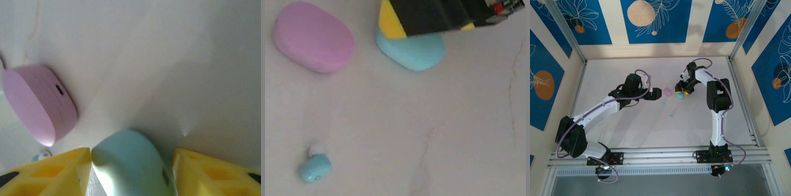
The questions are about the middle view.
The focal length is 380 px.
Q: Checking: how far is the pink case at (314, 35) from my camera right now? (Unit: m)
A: 0.275 m
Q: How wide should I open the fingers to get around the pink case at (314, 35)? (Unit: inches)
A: 1.7 in
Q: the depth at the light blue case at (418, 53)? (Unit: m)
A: 0.323 m
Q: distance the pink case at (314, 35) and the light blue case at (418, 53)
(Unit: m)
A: 0.091 m
